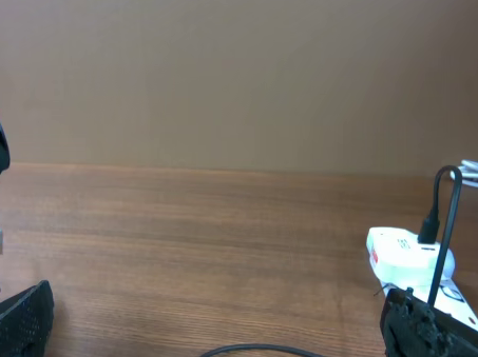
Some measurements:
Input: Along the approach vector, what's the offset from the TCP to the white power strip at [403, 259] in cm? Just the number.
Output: 18.7
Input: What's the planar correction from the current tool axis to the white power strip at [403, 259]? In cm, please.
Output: 17.2 right / 12.9 down
